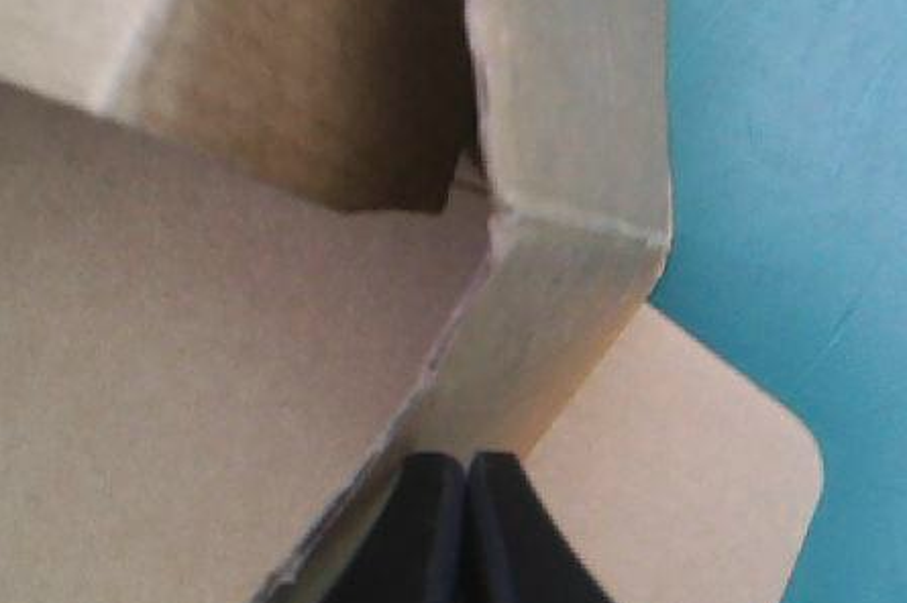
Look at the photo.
> Lateral shift needed to align the end effector with the box near (x=47, y=432)?
1) 13.2 cm right 2) 13.2 cm left
2
> how far forward along the gripper's axis is the box near (x=47, y=432) relative to the finger tips
1) 6.0 cm 2) 18.1 cm 3) 10.4 cm 4) 3.4 cm
2
